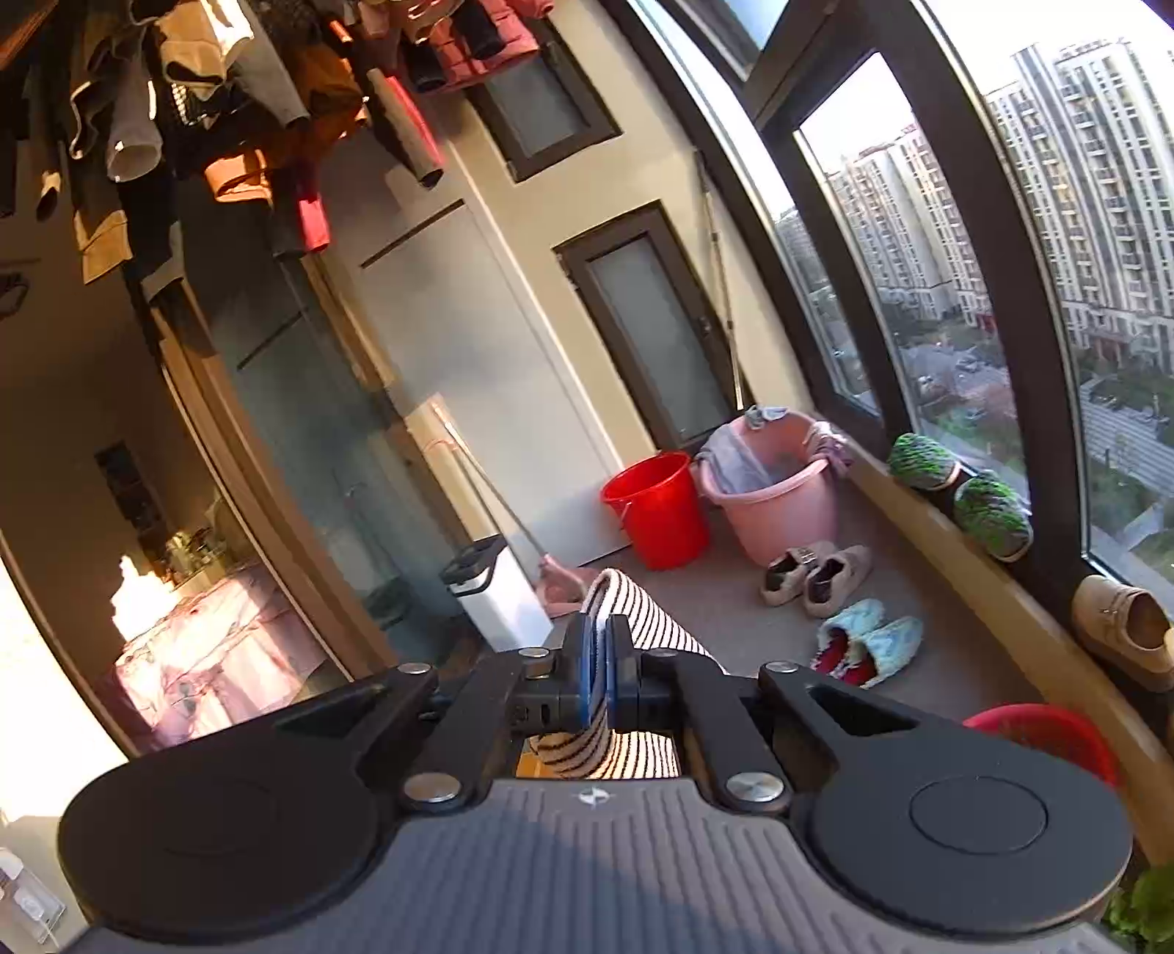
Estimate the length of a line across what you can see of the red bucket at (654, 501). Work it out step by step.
Real size: about 40.0 cm
Edge pixels: (639, 462), (681, 564)
Size in the image = sqrt((681 - 639)^2 + (564 - 462)^2) = 110 px
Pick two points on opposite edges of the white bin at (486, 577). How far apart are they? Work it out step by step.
Real size: about 22.8 cm
Edge pixels: (468, 615), (528, 581)
Size in the image = sqrt((528 - 468)^2 + (615 - 581)^2) = 69 px
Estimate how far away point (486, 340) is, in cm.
191.2
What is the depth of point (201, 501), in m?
2.910
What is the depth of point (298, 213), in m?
1.213
